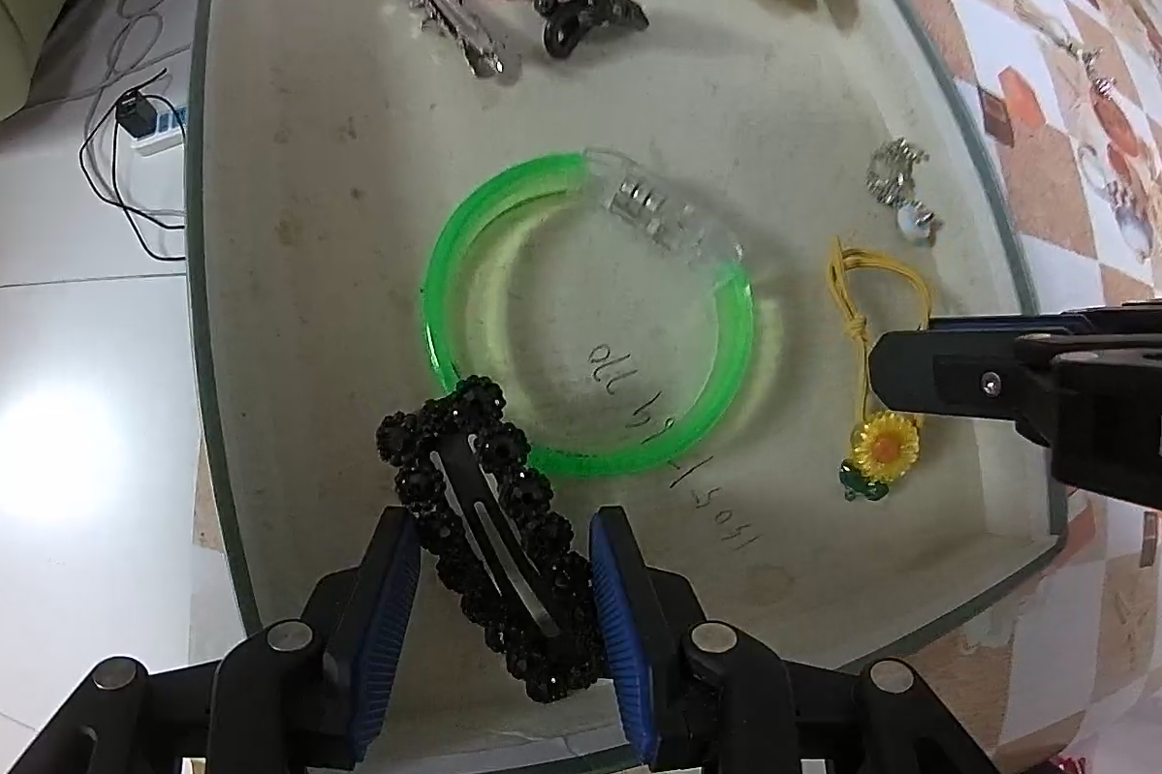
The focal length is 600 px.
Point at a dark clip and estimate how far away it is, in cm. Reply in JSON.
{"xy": [578, 3], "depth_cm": 14.2}
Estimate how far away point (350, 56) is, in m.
0.156
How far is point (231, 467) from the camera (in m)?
0.111
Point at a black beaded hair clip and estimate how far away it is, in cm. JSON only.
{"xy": [535, 611], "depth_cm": 12.1}
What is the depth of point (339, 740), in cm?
6.3
